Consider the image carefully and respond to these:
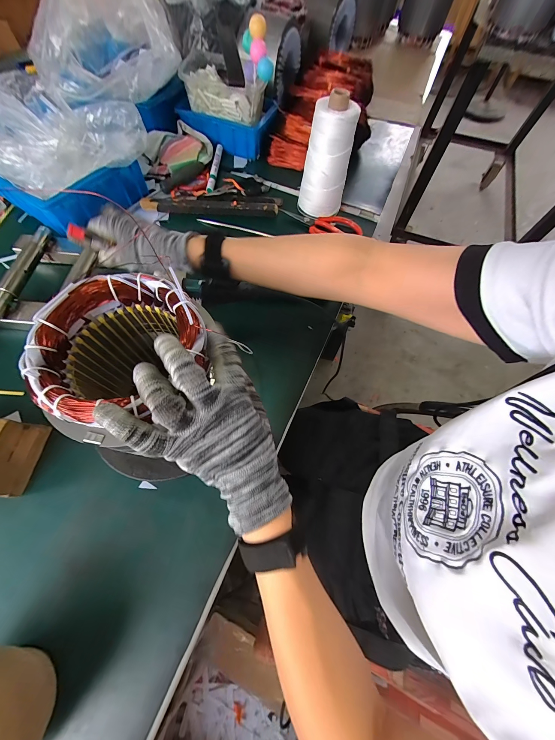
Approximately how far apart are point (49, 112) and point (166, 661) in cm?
76.8

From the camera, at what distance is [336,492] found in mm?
439

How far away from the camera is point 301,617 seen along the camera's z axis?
0.202 metres

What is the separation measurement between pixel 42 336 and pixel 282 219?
0.448 m

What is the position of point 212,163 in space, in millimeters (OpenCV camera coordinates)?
(-136, -429, 539)

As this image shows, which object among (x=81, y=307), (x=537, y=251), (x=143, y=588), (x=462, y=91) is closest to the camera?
(x=537, y=251)

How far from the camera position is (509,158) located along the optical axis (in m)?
1.639

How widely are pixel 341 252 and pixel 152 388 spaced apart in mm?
242

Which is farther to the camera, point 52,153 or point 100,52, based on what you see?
point 100,52

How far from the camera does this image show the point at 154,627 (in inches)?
10.58

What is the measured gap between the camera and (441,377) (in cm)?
114.7

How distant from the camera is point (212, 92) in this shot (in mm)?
510

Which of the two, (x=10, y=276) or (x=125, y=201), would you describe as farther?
(x=125, y=201)

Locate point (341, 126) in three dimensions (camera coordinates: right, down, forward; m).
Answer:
(0.097, -0.372, 0.395)

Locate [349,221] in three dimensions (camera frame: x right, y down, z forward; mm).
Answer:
(143, -293, 512)

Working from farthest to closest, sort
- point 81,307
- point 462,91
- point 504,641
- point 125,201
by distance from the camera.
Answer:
1. point 462,91
2. point 125,201
3. point 81,307
4. point 504,641

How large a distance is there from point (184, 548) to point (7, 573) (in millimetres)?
187

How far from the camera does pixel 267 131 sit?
0.537m

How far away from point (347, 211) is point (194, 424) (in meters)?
0.551

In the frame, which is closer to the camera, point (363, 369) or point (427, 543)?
point (427, 543)

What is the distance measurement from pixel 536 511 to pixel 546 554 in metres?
0.024

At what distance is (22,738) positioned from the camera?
0.629ft

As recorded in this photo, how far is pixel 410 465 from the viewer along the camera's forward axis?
0.272m
